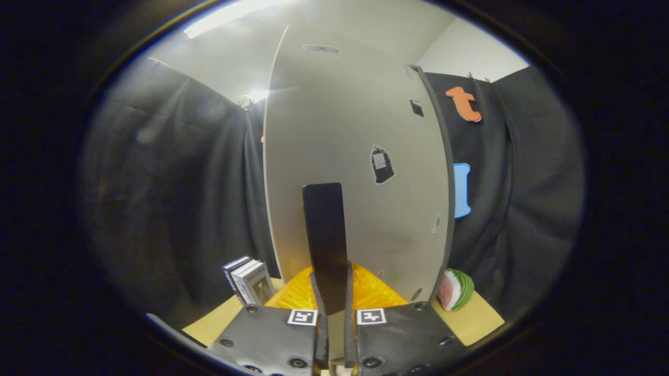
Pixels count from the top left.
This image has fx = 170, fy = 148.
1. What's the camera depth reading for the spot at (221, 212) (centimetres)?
~72.5 centimeters
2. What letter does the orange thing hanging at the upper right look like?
It is shaped like a lowercase letter t.
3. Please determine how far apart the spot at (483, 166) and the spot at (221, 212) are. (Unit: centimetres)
~131.9 centimeters
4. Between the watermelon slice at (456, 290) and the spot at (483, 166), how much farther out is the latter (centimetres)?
~17.8 centimeters
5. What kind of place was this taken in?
An indoor area enclosed by black curtains
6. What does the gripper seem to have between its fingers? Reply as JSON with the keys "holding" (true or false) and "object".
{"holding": true, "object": "flat black rectangular object"}
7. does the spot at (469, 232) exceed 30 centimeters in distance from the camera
yep
